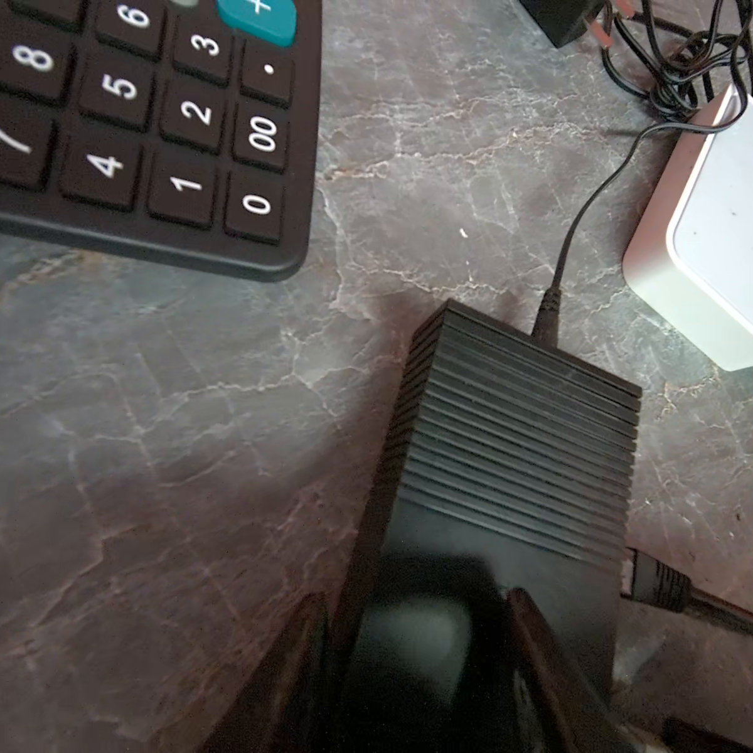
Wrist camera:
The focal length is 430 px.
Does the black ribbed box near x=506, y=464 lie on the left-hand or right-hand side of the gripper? right
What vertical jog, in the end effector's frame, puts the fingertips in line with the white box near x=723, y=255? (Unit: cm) up by 5.3 cm
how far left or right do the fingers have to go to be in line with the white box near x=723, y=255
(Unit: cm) right by 12.0 cm
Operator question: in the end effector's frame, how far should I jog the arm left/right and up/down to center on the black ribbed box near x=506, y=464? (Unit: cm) right by 2.3 cm, then up by 2.2 cm
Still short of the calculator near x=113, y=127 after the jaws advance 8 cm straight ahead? no
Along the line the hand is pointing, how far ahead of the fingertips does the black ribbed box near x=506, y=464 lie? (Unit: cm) about 2.2 cm
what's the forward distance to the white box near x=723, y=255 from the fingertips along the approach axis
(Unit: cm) about 10.1 cm
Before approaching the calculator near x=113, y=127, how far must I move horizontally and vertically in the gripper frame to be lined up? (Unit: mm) left by 73 mm, then up by 92 mm
